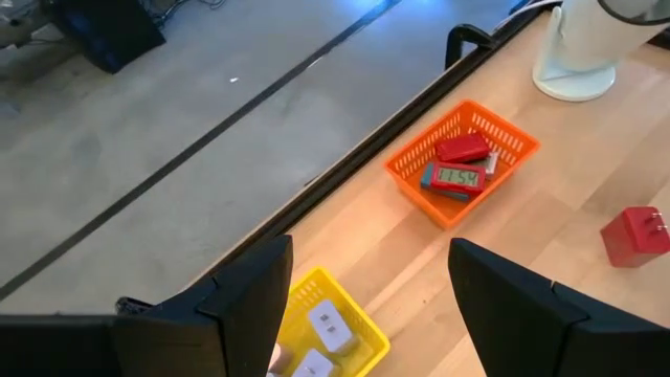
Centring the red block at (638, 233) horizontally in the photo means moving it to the left.
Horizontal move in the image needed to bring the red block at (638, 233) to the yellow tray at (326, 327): left.
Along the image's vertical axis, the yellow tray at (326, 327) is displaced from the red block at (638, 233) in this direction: down.
